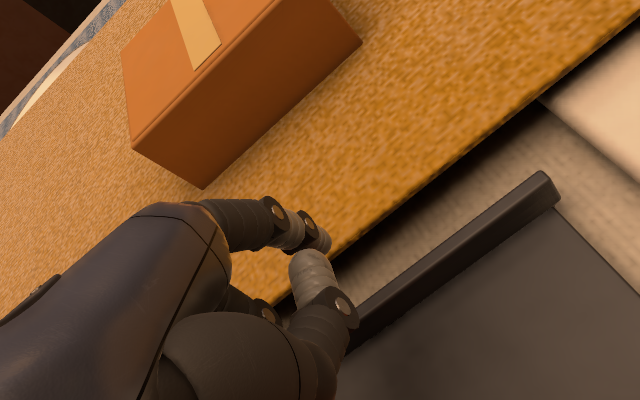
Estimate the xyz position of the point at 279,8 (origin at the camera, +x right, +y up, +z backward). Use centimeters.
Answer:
(-2.3, 10.9, -28.0)

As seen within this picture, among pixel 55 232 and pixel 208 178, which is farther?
pixel 55 232

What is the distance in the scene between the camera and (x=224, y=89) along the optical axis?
302 millimetres

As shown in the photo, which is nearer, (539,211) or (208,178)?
(539,211)

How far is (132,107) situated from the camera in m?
0.329

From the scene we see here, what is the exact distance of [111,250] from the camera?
4.32 inches

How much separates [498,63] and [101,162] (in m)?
0.380

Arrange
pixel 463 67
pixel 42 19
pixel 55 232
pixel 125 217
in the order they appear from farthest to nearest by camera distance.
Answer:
pixel 42 19 → pixel 55 232 → pixel 125 217 → pixel 463 67

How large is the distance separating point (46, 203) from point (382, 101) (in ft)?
1.317

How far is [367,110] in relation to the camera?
0.930 feet

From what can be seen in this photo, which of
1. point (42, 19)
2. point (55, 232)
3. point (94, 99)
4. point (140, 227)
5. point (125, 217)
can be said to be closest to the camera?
point (140, 227)

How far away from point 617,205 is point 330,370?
153 mm

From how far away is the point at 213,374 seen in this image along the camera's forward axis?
0.094 meters

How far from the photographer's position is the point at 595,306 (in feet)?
0.626

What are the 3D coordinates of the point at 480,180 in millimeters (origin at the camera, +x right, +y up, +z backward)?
(83, 10, -254)

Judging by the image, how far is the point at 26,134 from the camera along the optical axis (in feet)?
2.185

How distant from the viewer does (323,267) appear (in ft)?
0.569

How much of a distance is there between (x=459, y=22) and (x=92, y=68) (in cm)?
50.8

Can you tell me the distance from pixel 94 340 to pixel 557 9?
0.798ft

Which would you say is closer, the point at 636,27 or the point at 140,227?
the point at 140,227

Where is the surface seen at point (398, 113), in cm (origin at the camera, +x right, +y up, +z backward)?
(4.3, 4.7, -26.8)

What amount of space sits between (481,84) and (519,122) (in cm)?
3.2

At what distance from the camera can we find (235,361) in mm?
98
